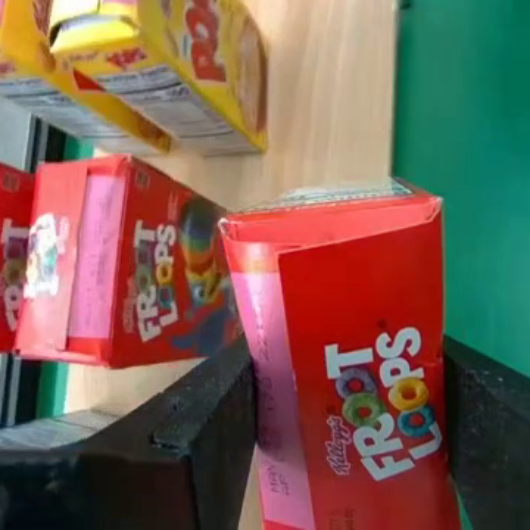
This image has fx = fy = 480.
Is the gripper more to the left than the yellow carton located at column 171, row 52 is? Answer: Nope.
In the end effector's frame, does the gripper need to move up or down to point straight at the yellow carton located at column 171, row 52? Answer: Up.
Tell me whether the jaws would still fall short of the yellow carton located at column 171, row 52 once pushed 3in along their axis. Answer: Yep.
